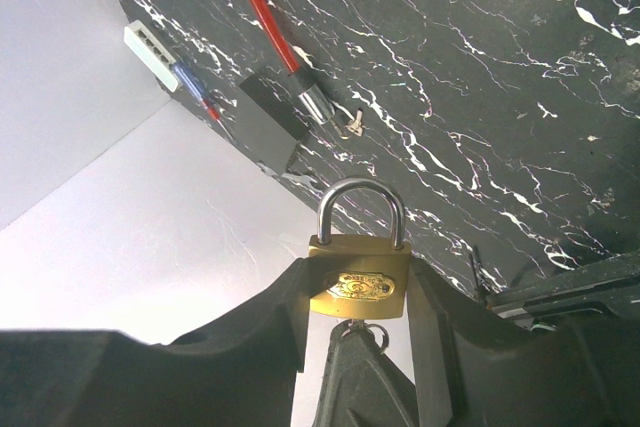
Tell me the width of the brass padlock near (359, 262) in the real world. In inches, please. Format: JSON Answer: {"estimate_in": 1.4}
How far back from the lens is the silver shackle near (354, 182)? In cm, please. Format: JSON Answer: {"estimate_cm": 12.6}
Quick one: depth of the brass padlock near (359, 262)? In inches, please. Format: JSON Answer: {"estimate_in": 5.4}
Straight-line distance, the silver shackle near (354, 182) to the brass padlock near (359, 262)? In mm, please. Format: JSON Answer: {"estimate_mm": 29}
